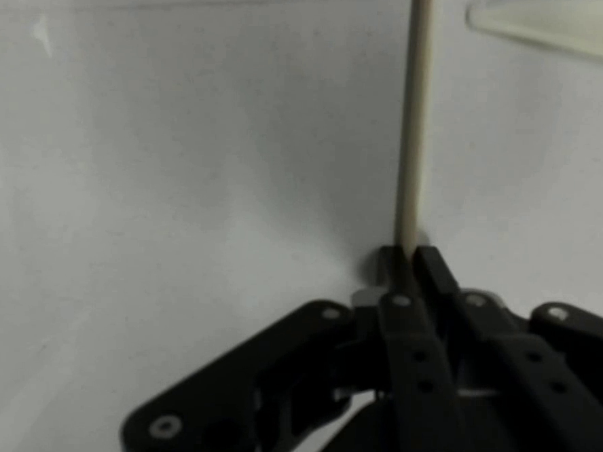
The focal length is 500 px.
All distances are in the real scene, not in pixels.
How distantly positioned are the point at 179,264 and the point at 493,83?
4.55 inches

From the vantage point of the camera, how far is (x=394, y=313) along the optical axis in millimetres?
121

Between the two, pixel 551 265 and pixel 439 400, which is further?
pixel 551 265

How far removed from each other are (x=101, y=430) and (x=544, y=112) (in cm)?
18.9

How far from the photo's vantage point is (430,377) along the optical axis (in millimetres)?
91

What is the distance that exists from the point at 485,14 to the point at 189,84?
3.56 inches

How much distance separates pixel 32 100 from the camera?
5.98 inches

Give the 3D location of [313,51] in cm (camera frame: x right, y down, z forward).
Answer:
(0.4, -5.2, 14.9)

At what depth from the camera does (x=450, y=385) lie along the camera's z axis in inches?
3.51

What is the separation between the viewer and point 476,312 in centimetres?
12.1

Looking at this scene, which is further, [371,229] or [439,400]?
[371,229]

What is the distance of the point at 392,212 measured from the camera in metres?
0.16

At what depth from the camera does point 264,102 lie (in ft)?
0.50

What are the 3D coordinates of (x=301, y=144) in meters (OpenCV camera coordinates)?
(0.000, -0.025, 0.157)

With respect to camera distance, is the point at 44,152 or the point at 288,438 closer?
the point at 288,438

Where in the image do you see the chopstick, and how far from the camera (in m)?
[415, 124], 0.155 m

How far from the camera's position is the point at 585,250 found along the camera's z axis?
0.17m
